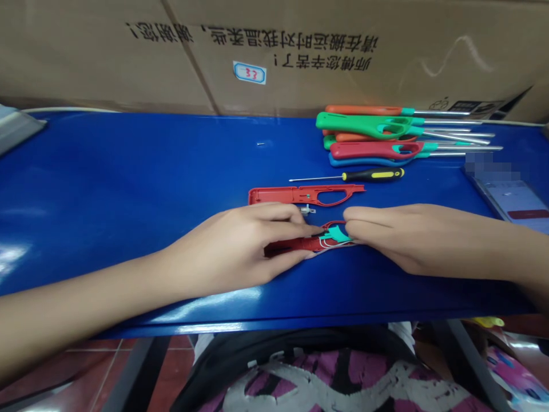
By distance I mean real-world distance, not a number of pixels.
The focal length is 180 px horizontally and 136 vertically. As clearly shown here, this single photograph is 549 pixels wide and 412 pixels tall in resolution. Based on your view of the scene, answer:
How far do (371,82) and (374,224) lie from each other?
29.7cm

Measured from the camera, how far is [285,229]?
15.0cm

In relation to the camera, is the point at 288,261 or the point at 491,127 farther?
the point at 491,127

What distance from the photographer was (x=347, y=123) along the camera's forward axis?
0.781ft

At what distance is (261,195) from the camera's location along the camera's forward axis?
24.1 centimetres

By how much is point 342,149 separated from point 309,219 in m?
0.14

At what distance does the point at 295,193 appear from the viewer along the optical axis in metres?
0.24

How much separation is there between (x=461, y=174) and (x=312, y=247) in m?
0.28

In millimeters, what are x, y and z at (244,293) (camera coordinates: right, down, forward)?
(-27, 111, 184)

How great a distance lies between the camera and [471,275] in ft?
0.38

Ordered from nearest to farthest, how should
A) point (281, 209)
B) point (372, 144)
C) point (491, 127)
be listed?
point (281, 209)
point (372, 144)
point (491, 127)

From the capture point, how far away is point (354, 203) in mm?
230

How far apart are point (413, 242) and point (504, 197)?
0.789 ft

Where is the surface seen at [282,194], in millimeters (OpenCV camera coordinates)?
(11, -20, 237)

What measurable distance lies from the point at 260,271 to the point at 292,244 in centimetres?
6.4

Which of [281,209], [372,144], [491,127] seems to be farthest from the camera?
[491,127]

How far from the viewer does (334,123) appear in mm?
237

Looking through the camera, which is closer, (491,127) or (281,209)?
(281,209)

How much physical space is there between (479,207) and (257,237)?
30.8 centimetres

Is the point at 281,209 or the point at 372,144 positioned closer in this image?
the point at 281,209

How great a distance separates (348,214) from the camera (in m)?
0.16

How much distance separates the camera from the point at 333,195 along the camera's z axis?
0.24m

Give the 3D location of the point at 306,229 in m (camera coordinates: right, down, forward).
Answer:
(0.031, 0.029, 0.171)
